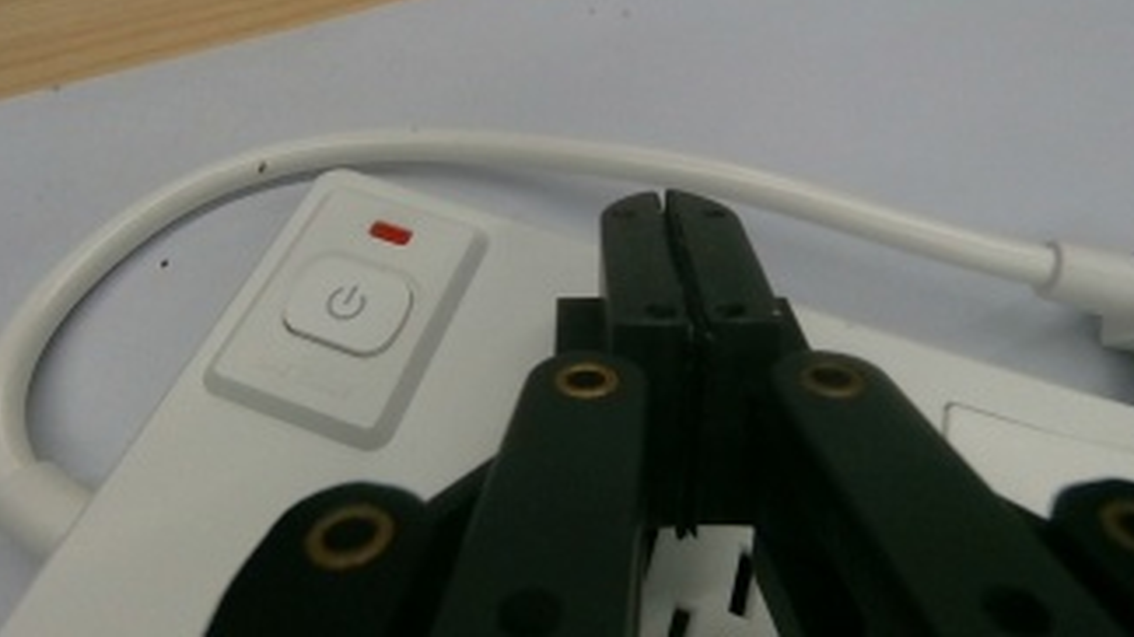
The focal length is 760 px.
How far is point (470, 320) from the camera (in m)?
0.115
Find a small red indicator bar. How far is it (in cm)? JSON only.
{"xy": [390, 232], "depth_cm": 12.1}
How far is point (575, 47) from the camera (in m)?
0.186
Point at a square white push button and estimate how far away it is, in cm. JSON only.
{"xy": [351, 295], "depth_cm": 11.4}
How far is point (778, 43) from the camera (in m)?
0.189
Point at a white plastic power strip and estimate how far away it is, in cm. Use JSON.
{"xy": [292, 418], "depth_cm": 10.5}
